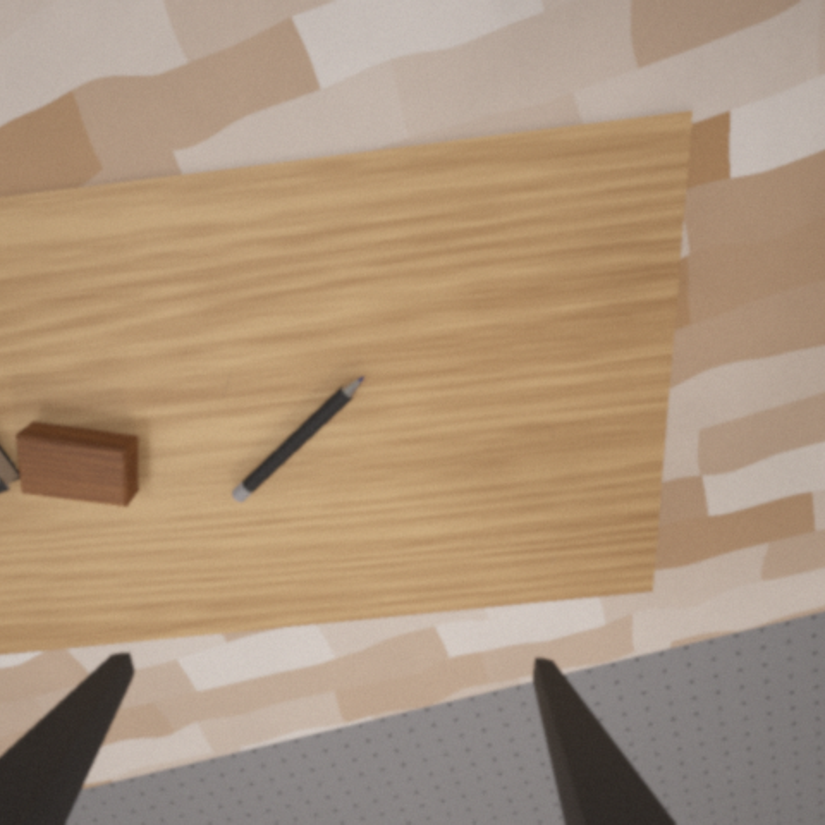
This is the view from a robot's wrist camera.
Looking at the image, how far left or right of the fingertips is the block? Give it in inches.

6.0 inches left

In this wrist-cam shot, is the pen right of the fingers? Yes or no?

no

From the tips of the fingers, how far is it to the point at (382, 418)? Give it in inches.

7.9 inches

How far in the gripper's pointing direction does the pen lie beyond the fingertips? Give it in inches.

7.4 inches

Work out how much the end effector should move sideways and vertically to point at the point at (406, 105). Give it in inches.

0.6 inches right / 4.6 inches up

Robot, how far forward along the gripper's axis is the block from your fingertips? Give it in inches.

6.9 inches

